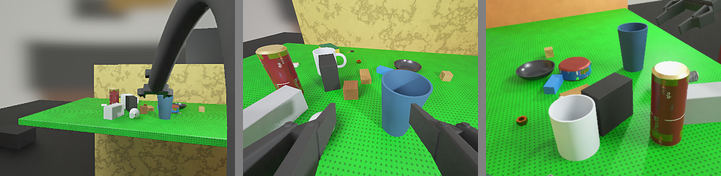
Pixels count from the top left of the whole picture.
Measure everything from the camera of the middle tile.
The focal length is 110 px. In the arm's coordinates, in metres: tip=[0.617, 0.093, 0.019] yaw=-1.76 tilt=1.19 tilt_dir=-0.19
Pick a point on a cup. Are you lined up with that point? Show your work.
Cup: pixel (400, 102)
Where the gripper would land if lowered straight down: (369, 159)
Error right in the picture ≈ 0.040 m
Error up in the picture ≈ 0.031 m
Picture right, in the arm's axes = (cos(yaw), sin(yaw)) = (cos(-1.76), sin(-1.76)) = (-0.188, -0.982)
Picture up, in the arm's axes = (-sin(yaw), cos(yaw)) = (0.982, -0.188)
Move = error right × picture right + error up × picture up = 0.040 × (-0.188, -0.982) + 0.031 × (0.982, -0.188) = (0.023, -0.045) m
Target = tip + move = (0.617, 0.093) + (0.023, -0.045) = (0.640, 0.048) m
Distance to move = √(0.023² + (-0.045)²) = 0.051 m
Lined up (within 0.02 m)? 0.051 ≥ 0.02, so no
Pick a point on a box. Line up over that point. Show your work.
Box: pixel (329, 72)
Where the gripper would land if lowered straight down: (369, 159)
Error right in the picture ≈ -0.101 m
Error up in the picture ≈ 0.177 m
Picture right, in the arm's axes = (cos(yaw), sin(yaw)) = (cos(-1.76), sin(-1.76)) = (-0.188, -0.982)
Picture up, in the arm's axes = (-sin(yaw), cos(yaw)) = (0.982, -0.188)
Move = error right × picture right + error up × picture up = -0.101 × (-0.188, -0.982) + 0.177 × (0.982, -0.188) = (0.193, 0.066) m
Target = tip + move = (0.617, 0.093) + (0.193, 0.066) = (0.810, 0.159) m
Distance to move = √(0.193² + 0.066²) = 0.204 m
Lined up before the move (within 0.02 m)? 0.204 ≥ 0.02, so no
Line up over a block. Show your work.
Block: pixel (350, 90)
Where the gripper would land if lowered straight down: (369, 159)
Error right in the picture ≈ -0.043 m
Error up in the picture ≈ 0.138 m
Picture right, in the arm's axes = (cos(yaw), sin(yaw)) = (cos(-1.76), sin(-1.76)) = (-0.188, -0.982)
Picture up, in the arm's axes = (-sin(yaw), cos(yaw)) = (0.982, -0.188)
Move = error right × picture right + error up × picture up = -0.043 × (-0.188, -0.982) + 0.138 × (0.982, -0.188) = (0.144, 0.016) m
Target = tip + move = (0.617, 0.093) + (0.144, 0.016) = (0.761, 0.109) m
Distance to move = √(0.144² + 0.016²) = 0.145 m
Lined up before the move (within 0.02 m)? 0.145 ≥ 0.02, so no
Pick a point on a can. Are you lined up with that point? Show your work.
Can: pixel (279, 66)
Where the gripper would land if lowered straight down: (369, 159)
Error right in the picture ≈ -0.187 m
Error up in the picture ≈ 0.132 m
Picture right, in the arm's axes = (cos(yaw), sin(yaw)) = (cos(-1.76), sin(-1.76)) = (-0.188, -0.982)
Picture up, in the arm's axes = (-sin(yaw), cos(yaw)) = (0.982, -0.188)
Move = error right × picture right + error up × picture up = -0.187 × (-0.188, -0.982) + 0.132 × (0.982, -0.188) = (0.165, 0.159) m
Target = tip + move = (0.617, 0.093) + (0.165, 0.159) = (0.782, 0.252) m
Distance to move = √(0.165² + 0.159²) = 0.229 m
Lined up (within 0.02 m)? 0.229 ≥ 0.02, so no
